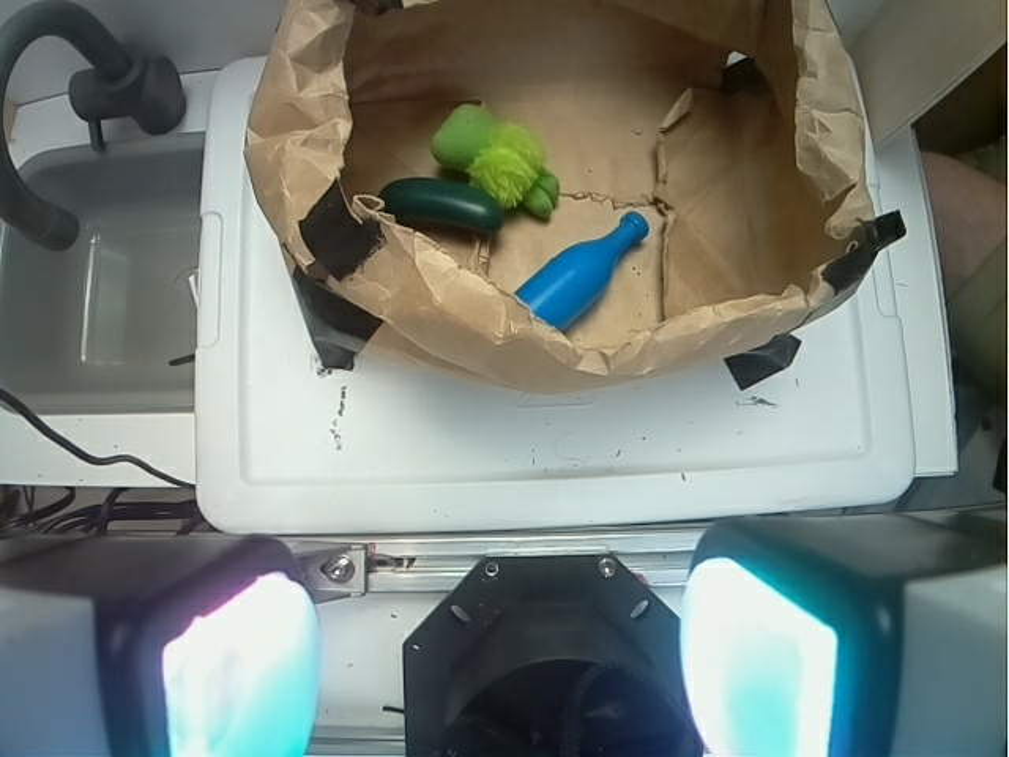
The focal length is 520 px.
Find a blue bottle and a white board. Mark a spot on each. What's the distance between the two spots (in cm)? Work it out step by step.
Blue bottle: at (577, 273), depth ≈ 27.1 cm
White board: at (551, 443), depth ≈ 28.4 cm
Gap across the image ≈ 9.1 cm
Depth gap = 28.4 − 27.1 = 1.3 cm
Distance = √(gap across the image² + depth gap²) = √(9.1² + 1.3²) = 9.2 cm
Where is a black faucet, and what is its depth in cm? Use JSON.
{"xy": [95, 95], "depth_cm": 29.2}
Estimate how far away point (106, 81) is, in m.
0.290
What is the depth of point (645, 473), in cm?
28.1
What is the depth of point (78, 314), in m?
0.343
